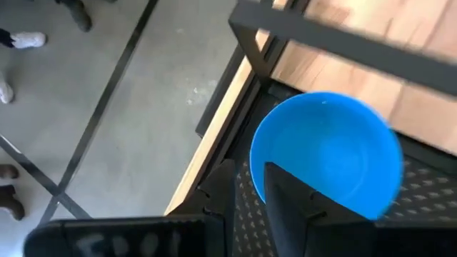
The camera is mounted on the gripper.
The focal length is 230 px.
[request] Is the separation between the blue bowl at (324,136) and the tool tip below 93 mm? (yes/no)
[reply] No.
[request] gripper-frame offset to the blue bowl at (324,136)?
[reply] Right 86 mm / down 31 mm / forward 124 mm.
